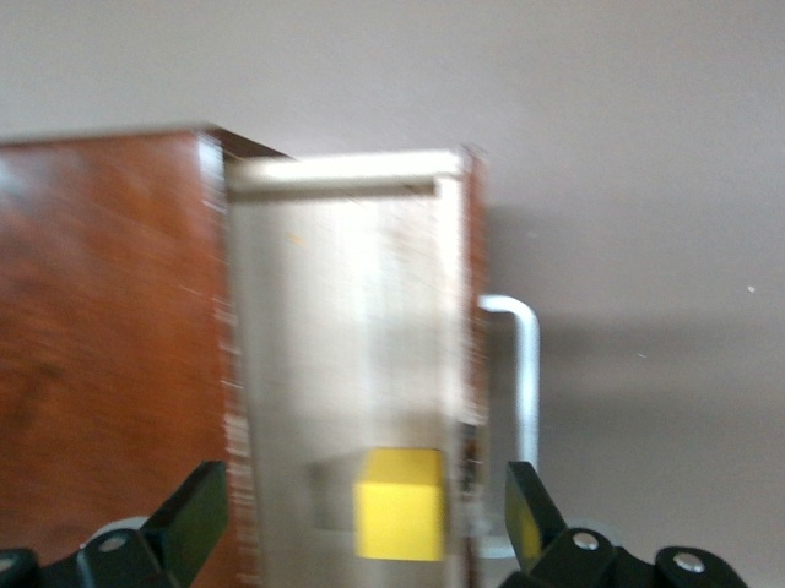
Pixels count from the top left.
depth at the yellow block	10.5 inches.
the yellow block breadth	2.0 inches.
